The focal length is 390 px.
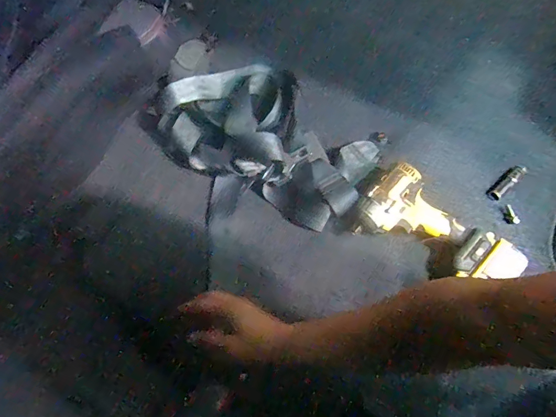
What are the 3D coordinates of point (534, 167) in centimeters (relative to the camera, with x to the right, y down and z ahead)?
(44.0, -7.0, 67.5)

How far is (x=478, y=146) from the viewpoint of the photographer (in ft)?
2.320

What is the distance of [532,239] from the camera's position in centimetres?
63.9

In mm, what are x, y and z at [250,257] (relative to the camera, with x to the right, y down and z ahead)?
(-45, 78, 627)

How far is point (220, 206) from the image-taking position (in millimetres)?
649

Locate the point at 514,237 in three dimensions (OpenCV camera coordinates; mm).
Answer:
(390, 48, 649)

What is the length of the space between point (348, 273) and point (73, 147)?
47.4 cm

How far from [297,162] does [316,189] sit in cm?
5.5

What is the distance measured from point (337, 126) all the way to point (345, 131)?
1.7 cm

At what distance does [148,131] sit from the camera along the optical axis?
671mm

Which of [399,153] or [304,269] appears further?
[399,153]

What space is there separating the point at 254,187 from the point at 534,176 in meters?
0.477

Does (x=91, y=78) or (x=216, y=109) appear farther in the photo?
(x=216, y=109)

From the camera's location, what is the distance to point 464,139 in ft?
2.348

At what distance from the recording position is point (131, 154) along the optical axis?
65.2 cm

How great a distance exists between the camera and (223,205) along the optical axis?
2.138 feet

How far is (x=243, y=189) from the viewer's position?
2.180ft

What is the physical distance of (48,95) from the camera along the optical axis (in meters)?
0.580

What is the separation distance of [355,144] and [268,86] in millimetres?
188

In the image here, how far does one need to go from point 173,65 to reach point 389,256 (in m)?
0.512
